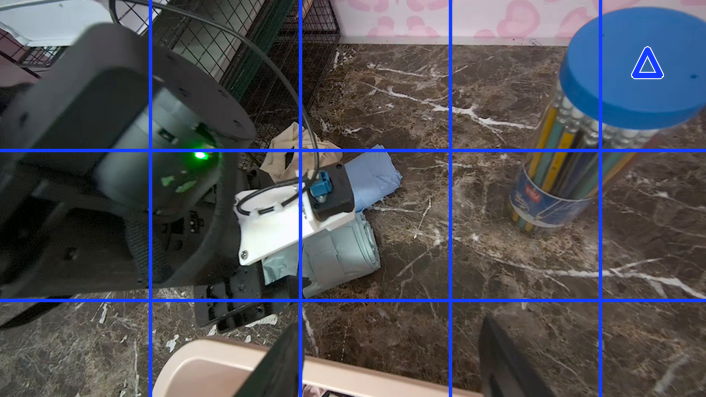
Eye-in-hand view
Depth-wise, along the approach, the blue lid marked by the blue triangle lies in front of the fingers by 3 inches.
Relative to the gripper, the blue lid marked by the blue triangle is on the right.
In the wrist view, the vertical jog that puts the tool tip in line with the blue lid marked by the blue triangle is 3 inches up.
